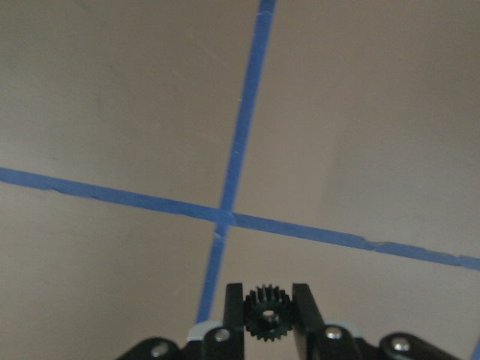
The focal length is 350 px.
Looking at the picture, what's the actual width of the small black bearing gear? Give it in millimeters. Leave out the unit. 18
